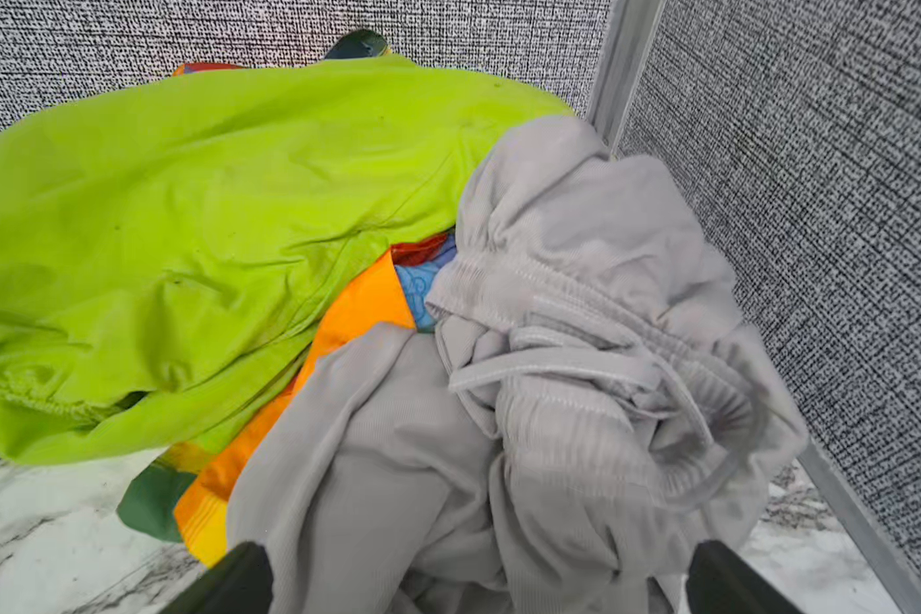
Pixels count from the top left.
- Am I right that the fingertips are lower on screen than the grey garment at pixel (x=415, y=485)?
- Yes.
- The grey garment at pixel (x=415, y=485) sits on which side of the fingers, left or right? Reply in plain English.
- Aligning the TCP with the grey garment at pixel (x=415, y=485) requires a shift to the left.
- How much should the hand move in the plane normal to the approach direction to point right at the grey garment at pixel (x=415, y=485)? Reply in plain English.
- In the gripper frame, pointing the fingers straight at the grey garment at pixel (x=415, y=485) calls for a shift of 2.5 centimetres left and 4.2 centimetres down.
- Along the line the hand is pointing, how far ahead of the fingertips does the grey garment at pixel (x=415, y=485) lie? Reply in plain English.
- The forward offset of the grey garment at pixel (x=415, y=485) from the gripper's fingertips along the gripper's axis is 6.3 centimetres.
